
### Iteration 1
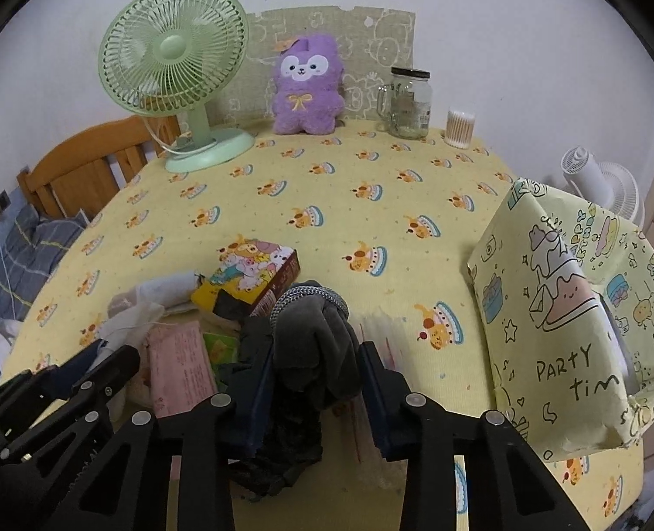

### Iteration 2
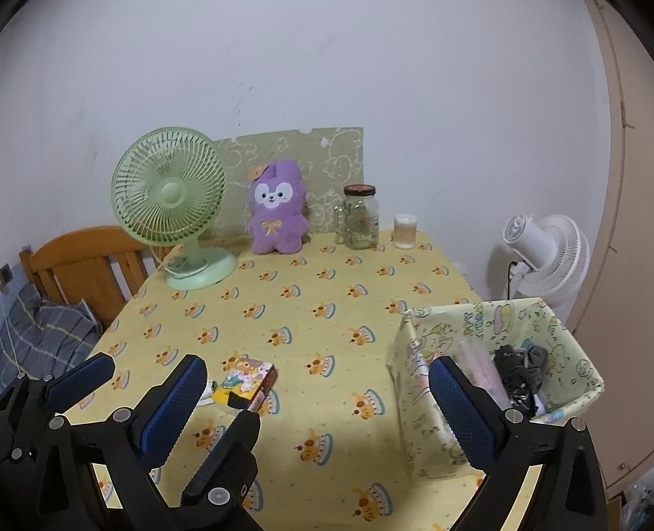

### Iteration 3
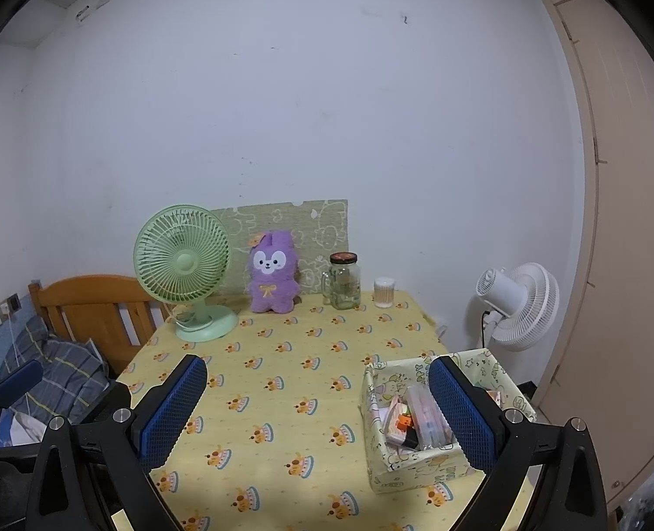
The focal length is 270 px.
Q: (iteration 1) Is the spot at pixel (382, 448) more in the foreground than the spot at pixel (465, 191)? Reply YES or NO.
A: YES.
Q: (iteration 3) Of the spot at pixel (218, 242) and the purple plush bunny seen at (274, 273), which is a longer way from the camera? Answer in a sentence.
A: Given the spot at pixel (218, 242) and the purple plush bunny seen at (274, 273), the farther one from the lens is the purple plush bunny seen at (274, 273).
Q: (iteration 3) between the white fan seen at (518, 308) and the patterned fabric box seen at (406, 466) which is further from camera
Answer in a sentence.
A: Looking at the white fan seen at (518, 308) and the patterned fabric box seen at (406, 466), the one further back is the white fan.
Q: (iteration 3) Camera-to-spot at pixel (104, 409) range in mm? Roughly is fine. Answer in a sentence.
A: The spot at pixel (104, 409) is at a depth of 82 mm.
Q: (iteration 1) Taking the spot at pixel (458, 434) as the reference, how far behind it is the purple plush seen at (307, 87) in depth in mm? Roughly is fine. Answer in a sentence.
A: From the viewpoint, the purple plush seen at (307, 87) is farther than the spot at pixel (458, 434) by approximately 348 mm.
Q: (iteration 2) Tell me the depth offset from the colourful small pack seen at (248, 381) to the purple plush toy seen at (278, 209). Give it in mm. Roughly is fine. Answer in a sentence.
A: Measured from the camera, the purple plush toy seen at (278, 209) sits behind the colourful small pack seen at (248, 381) by 310 mm.
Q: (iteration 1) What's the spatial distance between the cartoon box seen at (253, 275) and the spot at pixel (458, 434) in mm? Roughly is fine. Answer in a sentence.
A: The vector from the cartoon box seen at (253, 275) to the spot at pixel (458, 434) has a length of 159 mm.
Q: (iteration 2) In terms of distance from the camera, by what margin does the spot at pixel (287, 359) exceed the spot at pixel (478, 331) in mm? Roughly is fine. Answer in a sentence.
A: The camera's distance to the spot at pixel (287, 359) is greater than its distance to the spot at pixel (478, 331) by 72 mm.
